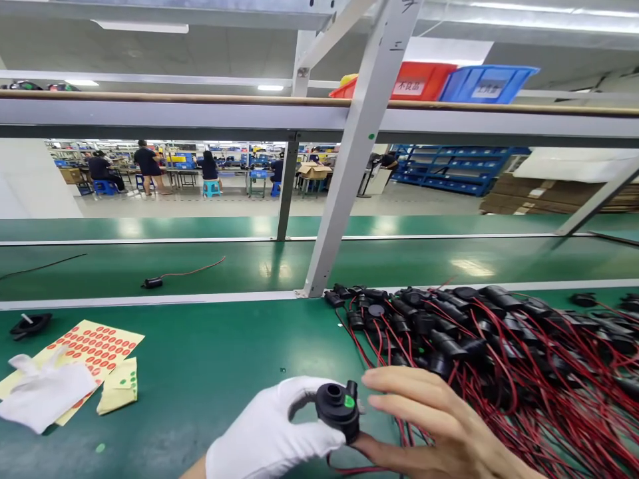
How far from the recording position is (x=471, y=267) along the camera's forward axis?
6.669 ft

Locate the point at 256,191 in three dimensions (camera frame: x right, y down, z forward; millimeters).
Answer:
(-1447, -1521, 4818)

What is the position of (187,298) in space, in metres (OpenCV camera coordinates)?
(-0.343, 0.214, 0.484)

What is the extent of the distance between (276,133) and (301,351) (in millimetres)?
802

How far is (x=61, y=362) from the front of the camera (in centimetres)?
25.7

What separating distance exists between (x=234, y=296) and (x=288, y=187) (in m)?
0.56

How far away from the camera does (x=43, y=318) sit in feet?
0.98

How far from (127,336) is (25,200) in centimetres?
253.3

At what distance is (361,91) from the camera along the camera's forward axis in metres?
0.35

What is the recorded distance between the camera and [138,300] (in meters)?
0.43

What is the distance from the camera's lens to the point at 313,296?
0.61 m

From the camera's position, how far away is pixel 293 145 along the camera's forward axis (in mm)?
733

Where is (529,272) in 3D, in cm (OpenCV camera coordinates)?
(116.6, 26.1, 172.4)

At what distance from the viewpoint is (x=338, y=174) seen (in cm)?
42.6

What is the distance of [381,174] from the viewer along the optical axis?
588.5cm
